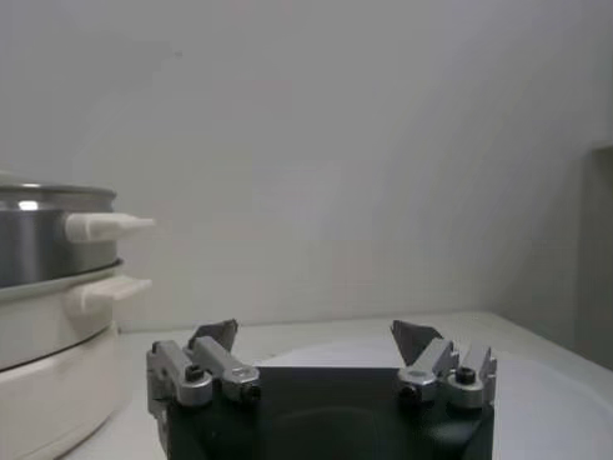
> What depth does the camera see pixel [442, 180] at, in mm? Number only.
720
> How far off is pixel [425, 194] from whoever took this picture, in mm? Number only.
719
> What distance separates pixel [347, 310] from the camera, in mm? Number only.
718
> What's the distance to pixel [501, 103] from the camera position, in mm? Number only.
718
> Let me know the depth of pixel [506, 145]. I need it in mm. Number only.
726
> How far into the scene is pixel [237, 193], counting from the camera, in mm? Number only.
688
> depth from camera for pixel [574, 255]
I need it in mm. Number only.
755
